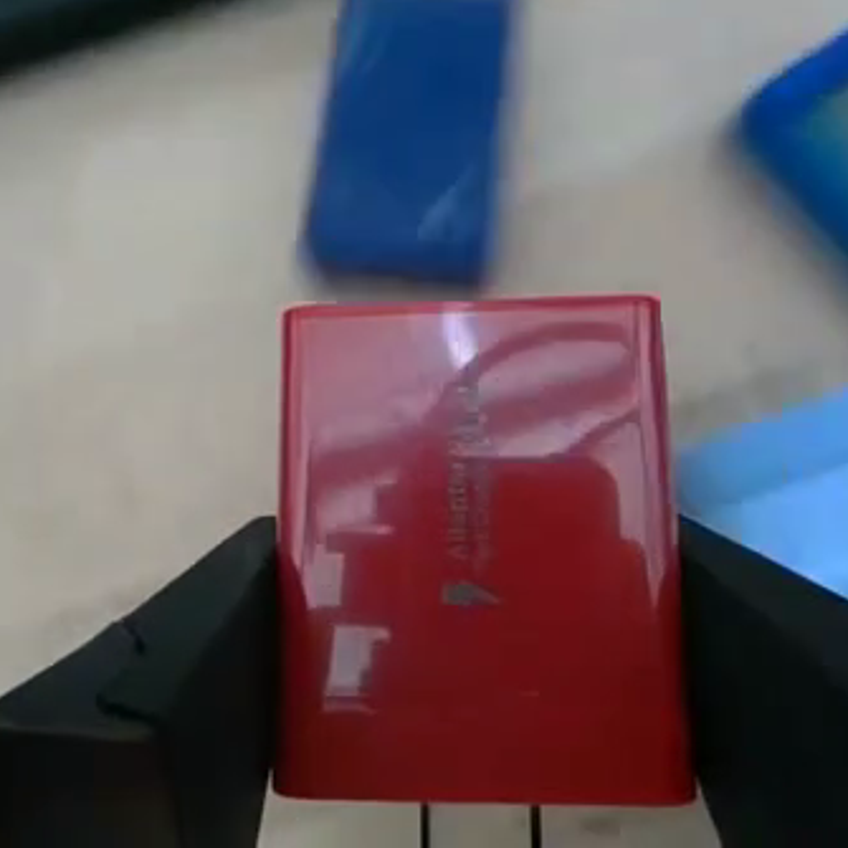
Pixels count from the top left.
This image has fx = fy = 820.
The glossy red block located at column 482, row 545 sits 0.021 m from the gripper's fingertips.
